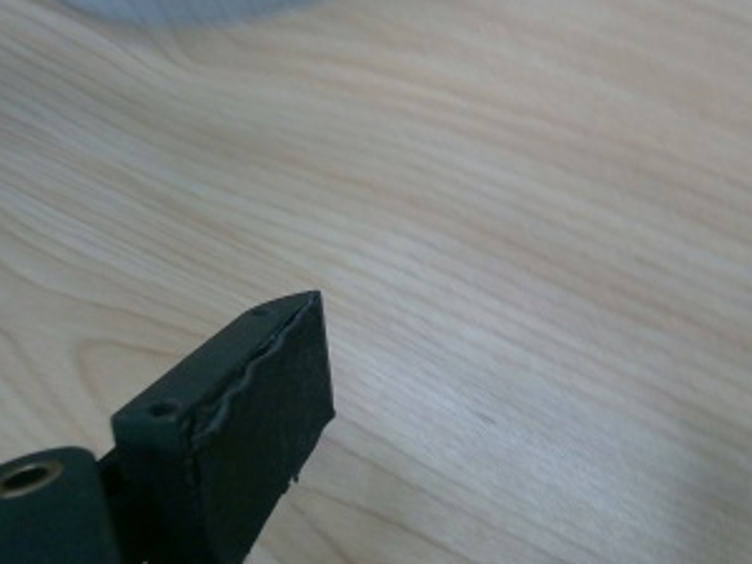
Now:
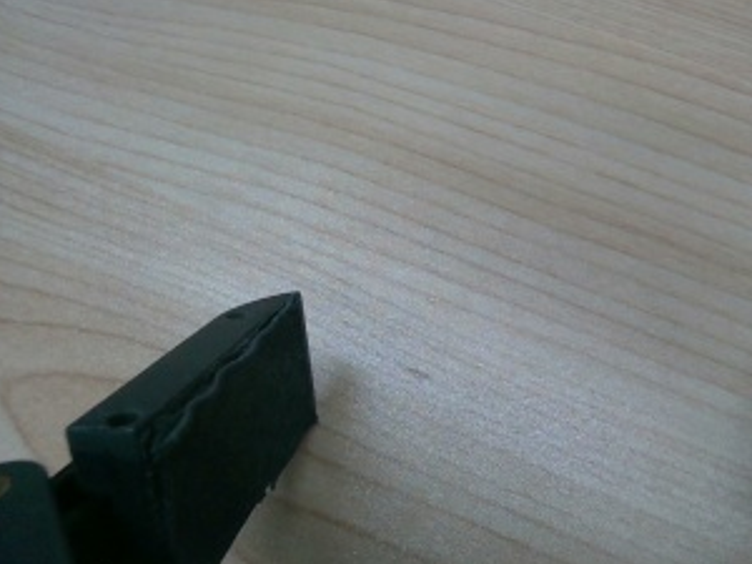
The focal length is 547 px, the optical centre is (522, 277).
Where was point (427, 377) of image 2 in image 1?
[493, 422]
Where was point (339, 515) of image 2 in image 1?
[421, 529]
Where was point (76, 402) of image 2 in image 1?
hidden
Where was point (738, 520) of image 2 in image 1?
[741, 556]
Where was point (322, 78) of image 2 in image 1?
[409, 164]
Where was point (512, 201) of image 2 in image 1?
[565, 279]
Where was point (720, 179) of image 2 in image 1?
[738, 269]
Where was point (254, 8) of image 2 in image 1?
[354, 99]
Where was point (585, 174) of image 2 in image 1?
[625, 258]
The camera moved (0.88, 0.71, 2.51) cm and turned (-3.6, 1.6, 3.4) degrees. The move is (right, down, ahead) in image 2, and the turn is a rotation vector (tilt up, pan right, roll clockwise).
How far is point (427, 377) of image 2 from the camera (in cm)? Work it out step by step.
In image 1: (493, 422)
Lens distortion: small
Corrected for the turn = (493, 422) rotated by (3.6, -1.6, -3.4) degrees = (486, 388)
Shift in x = 486 - 427 = 59 px
Pixels from centre = 486 - 522 = -36 px
Depth = (focal length × move right - pixels from centre × move ahead) / shift = (547 × 0.88 - (-36) × 2.51) / 59 = (481.36 - (-90.36)) / 59 = 571.72 / 59 = 9.7 cm
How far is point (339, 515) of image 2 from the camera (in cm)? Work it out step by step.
In image 1: (421, 529)
Lens distortion: small
Corrected for the turn = (421, 529) rotated by (3.6, -1.6, -3.4) degrees = (422, 495)
Shift in x = 422 - 339 = 83 px
Pixels from centre = 422 - 522 = -100 px
Depth = (focal length × move right - pixels from centre × move ahead) / shift = (547 × 0.88 - (-100) × 2.51) / 83 = (481.36 - (-251)) / 83 = 732.36 / 83 = 8.8 cm
